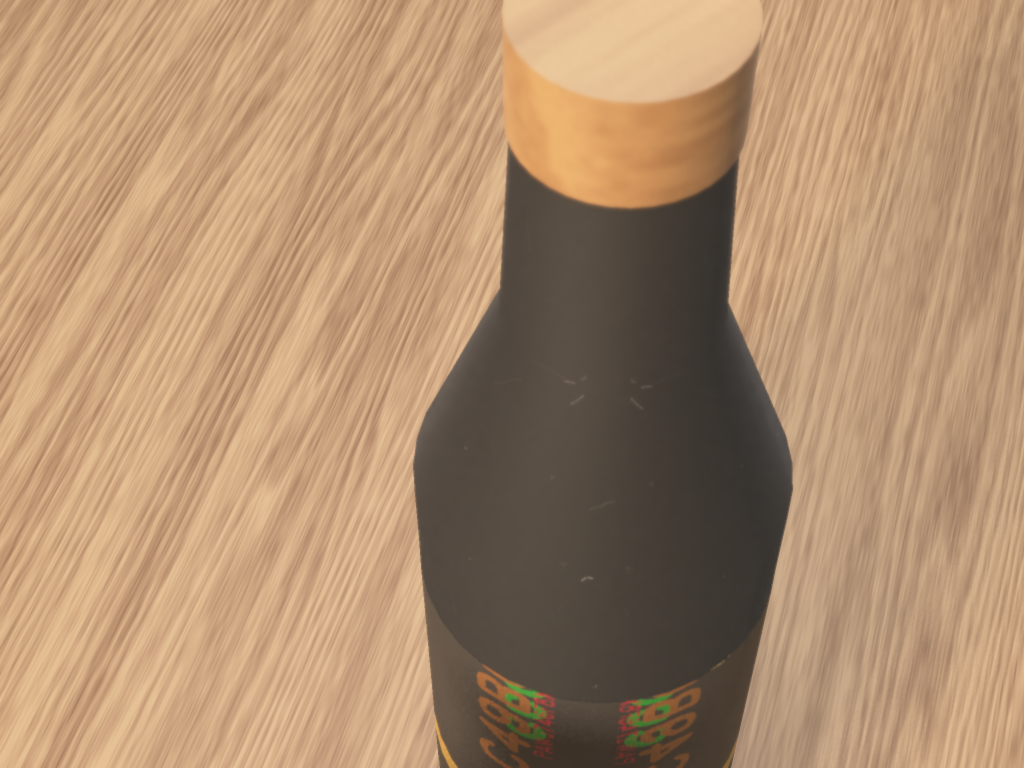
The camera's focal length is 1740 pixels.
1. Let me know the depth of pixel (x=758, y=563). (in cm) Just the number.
26.3
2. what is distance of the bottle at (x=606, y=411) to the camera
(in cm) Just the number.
23.5
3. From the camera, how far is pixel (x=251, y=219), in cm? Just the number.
49.2
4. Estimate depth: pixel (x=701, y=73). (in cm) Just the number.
19.4
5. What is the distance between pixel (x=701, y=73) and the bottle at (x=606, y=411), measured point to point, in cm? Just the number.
5.7
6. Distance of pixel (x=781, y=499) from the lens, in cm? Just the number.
26.6
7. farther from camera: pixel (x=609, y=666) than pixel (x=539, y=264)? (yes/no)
Yes.
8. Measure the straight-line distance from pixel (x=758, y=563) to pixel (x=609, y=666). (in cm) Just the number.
2.8
